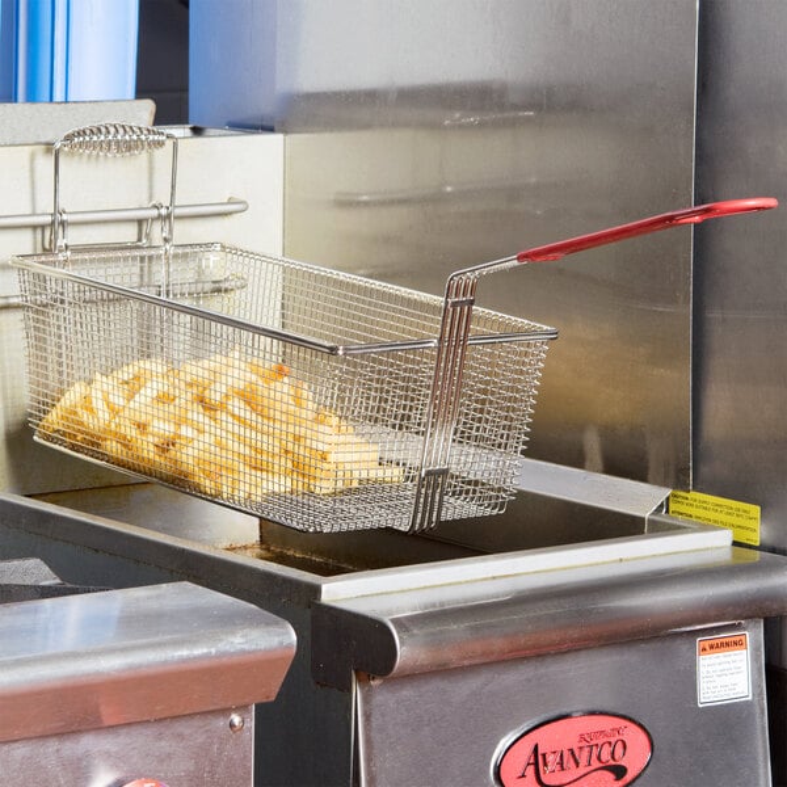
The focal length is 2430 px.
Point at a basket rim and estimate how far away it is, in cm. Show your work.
Location: (261, 329)
Edge pixels: (13, 259), (556, 337)
Apparent size = sqrt((556 - 13)^2 + (337 - 259)^2) = 549 px
Physical size ≈ 46.3 cm
Distance = focal length * physical size / apparent size = 2430 * 46.3 / 549 = 204.9 cm
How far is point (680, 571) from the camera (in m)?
1.93
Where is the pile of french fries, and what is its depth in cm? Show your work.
Location: (217, 429)
Edge pixels: (57, 403), (400, 468)
Apparent size = sqrt((400 - 57)^2 + (468 - 403)^2) = 349 px
Physical size ≈ 29.5 cm
Distance = focal length * physical size / apparent size = 2430 * 29.5 / 349 = 205.4 cm
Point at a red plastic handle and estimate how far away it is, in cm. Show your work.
Location: (648, 226)
Edge pixels: (517, 257), (777, 200)
Apparent size = sqrt((777 - 517)^2 + (257 - 200)^2) = 266 px
Physical size ≈ 19.9 cm
Distance = focal length * physical size / apparent size = 2430 * 19.9 / 266 = 181.8 cm
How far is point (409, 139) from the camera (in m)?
2.34
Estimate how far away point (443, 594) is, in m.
1.86
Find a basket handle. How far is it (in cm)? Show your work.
Location: (463, 323)
Edge pixels: (411, 520), (770, 197)
Apparent size = sqrt((770 - 411)^2 + (520 - 197)^2) = 483 px
Physical size ≈ 38.8 cm
Distance = focal length * physical size / apparent size = 2430 * 38.8 / 483 = 195.2 cm
